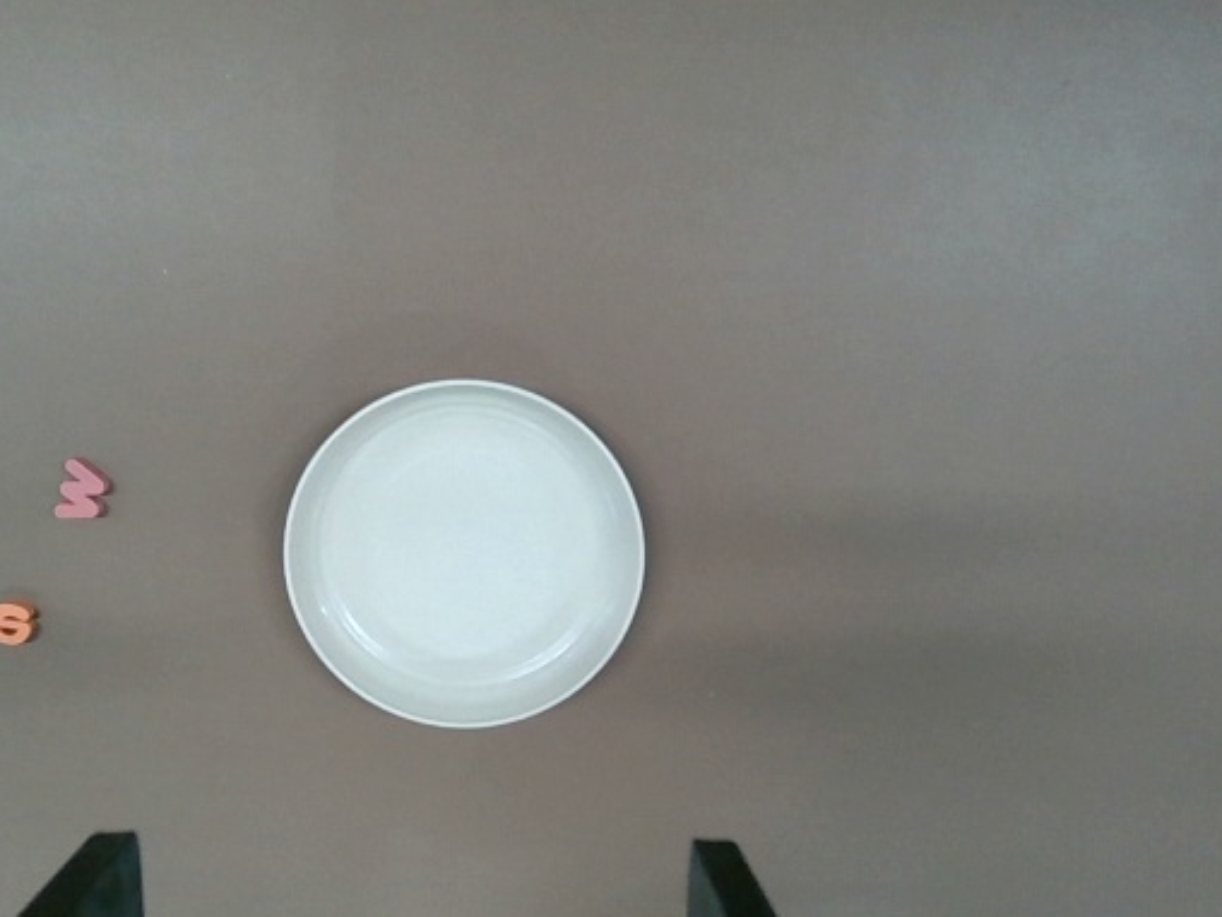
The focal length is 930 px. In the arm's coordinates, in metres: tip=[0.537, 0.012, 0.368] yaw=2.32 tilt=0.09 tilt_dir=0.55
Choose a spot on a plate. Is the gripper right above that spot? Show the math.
Plate: pixel (465, 530)
Going straight down, the gripper lands at: (470, 492)
Offset right in the picture ≈ -0.003 m
Offset up in the picture ≈ -0.022 m
Picture right, in the arm's axes = (cos(yaw), sin(yaw)) = (cos(2.32), sin(2.32)) = (-0.681, 0.732)
Picture up, in the arm's axes = (-sin(yaw), cos(yaw)) = (-0.732, -0.681)
Move = offset right * picture right + offset up * picture up = -0.003 * (-0.681, 0.732) + (-0.022) * (-0.732, -0.681) = (0.018, 0.013) m
Goal = tip + move = (0.537, 0.012) + (0.018, 0.013) = (0.555, 0.025) m
Length of the move = sqrt(0.018^2 + 0.013^2) = 0.022 m
Lined up (within 0.02 m)? 0.022 >= 0.02, so no
